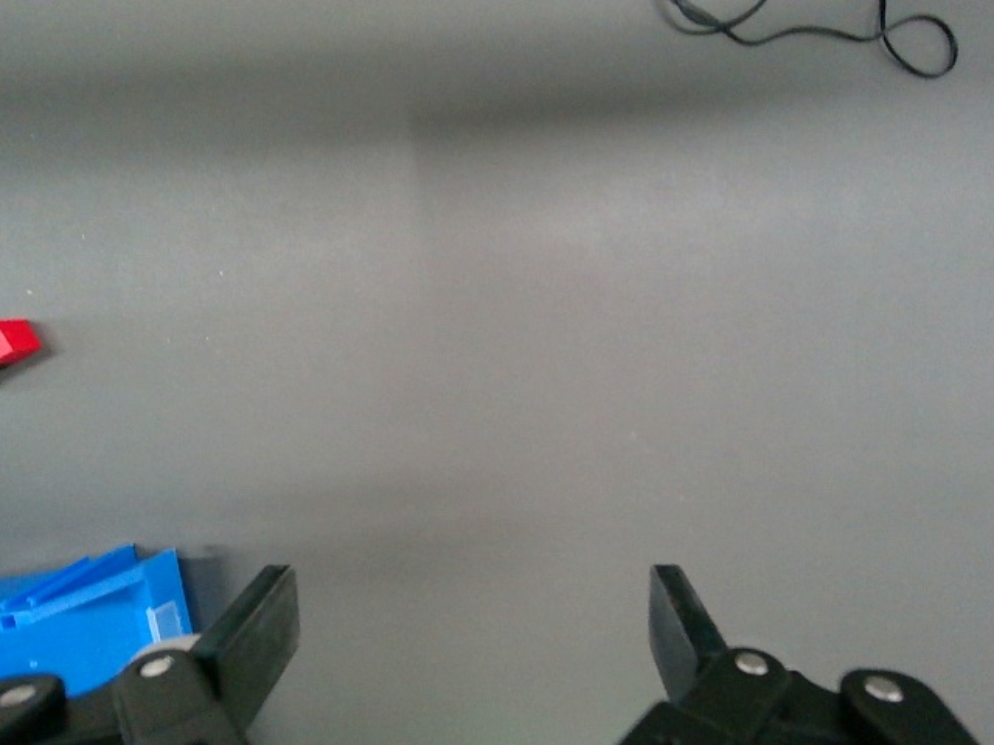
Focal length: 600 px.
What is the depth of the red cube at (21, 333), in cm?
62.9
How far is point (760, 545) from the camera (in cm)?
63.2
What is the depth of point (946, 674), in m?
0.64
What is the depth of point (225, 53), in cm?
58.5
